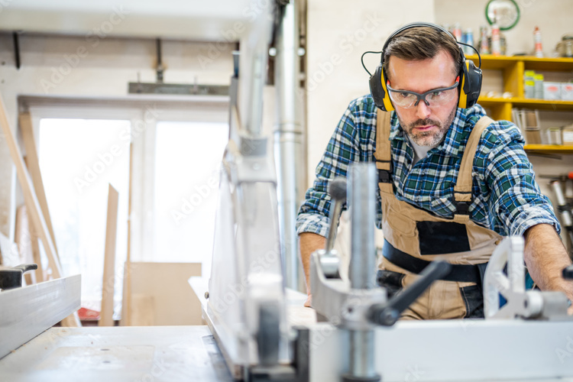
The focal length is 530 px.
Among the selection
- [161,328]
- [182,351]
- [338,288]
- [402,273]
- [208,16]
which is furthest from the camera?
[402,273]

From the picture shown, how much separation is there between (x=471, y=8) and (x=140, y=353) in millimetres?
3912

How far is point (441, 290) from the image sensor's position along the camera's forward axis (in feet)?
5.34

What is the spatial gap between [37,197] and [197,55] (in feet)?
5.32

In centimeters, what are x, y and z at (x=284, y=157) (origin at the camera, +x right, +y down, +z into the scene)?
(-1, -23, 362)

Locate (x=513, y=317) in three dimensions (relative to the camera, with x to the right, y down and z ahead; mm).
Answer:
(384, 214, 899)

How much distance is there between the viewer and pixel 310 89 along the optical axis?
3.68 meters

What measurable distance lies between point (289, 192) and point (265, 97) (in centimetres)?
91

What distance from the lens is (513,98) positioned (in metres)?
3.66

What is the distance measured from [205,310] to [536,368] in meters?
0.85

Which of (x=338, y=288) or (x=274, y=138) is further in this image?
(x=274, y=138)

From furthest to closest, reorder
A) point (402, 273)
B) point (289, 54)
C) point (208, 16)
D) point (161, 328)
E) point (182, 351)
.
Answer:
point (289, 54) → point (402, 273) → point (161, 328) → point (182, 351) → point (208, 16)

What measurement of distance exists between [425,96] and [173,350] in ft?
3.12

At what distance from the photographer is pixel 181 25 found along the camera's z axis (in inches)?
27.7

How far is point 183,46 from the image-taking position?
4.17 meters

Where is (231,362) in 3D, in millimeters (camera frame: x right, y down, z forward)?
(-96, 296, 920)

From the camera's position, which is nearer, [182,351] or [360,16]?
[182,351]

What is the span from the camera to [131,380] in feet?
2.93

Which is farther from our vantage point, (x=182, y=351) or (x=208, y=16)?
(x=182, y=351)

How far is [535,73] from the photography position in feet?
12.6

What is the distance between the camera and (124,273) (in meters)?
3.72

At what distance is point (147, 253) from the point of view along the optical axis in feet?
13.7

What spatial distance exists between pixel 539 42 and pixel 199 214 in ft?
9.40
